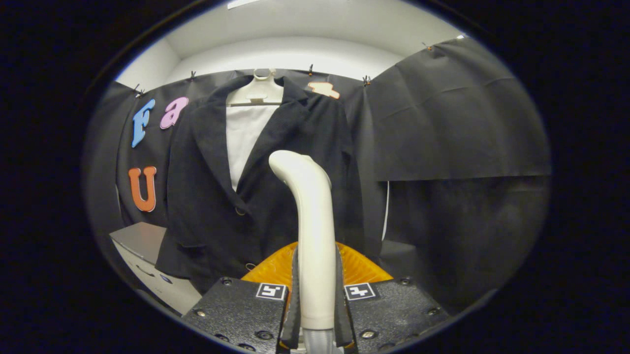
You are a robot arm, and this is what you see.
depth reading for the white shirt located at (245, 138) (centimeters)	25.6
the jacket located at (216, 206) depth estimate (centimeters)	21.2
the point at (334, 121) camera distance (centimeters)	30.4
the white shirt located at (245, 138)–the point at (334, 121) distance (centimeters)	17.8
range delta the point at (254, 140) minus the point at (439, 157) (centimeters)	-19.1
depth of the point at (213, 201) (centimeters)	21.1
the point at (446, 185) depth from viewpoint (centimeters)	44.7
